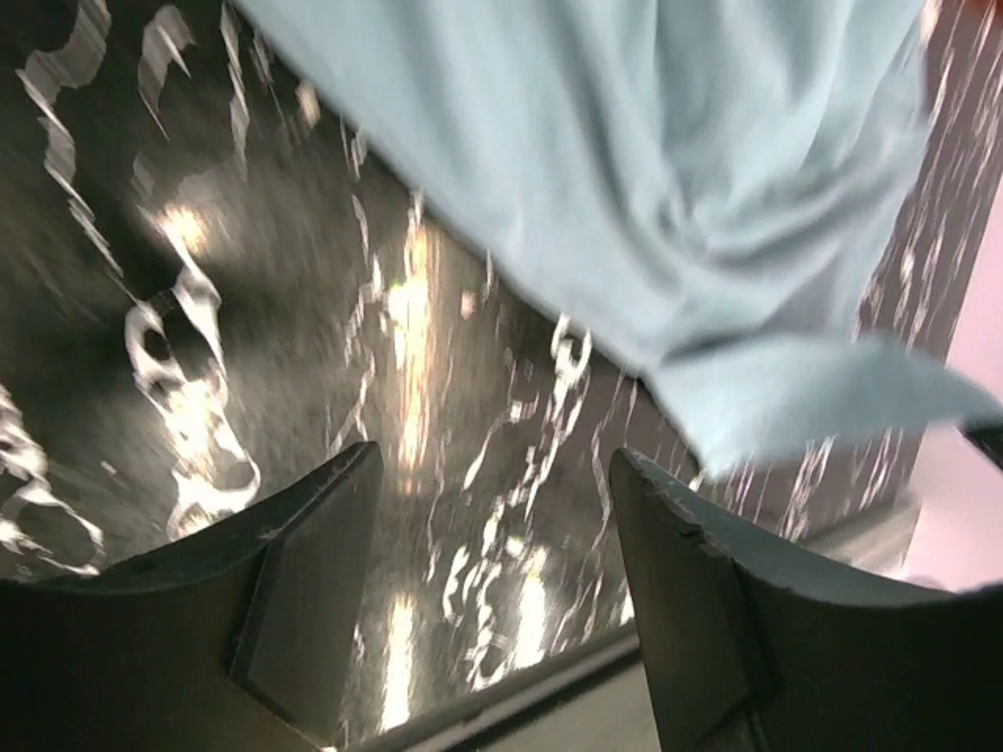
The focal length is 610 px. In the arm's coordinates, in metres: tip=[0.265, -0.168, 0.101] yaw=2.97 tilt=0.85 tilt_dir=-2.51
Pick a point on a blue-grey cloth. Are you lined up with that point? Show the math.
Blue-grey cloth: at (684, 173)
Where the gripper would land if it went straight down: (340, 376)
Gap right in the image ≈ 0.167 m
Gap up in the image ≈ 0.074 m
Image right, in the arm's axes = (cos(yaw), sin(yaw)) = (cos(2.97), sin(2.97)) = (-0.985, 0.171)
Image up, in the arm's axes = (-sin(yaw), cos(yaw)) = (-0.171, -0.985)
Move = gap right × image right + gap up × image up = 0.167 × (-0.985, 0.171) + 0.074 × (-0.171, -0.985) = (-0.177, -0.044) m
Target = tip + move = (0.265, -0.168) + (-0.177, -0.044) = (0.088, -0.212) m
Length of the move = √((-0.177)² + (-0.044)²) = 0.182 m
Lined up (within 0.02 m)? 0.182 ≥ 0.02, so no
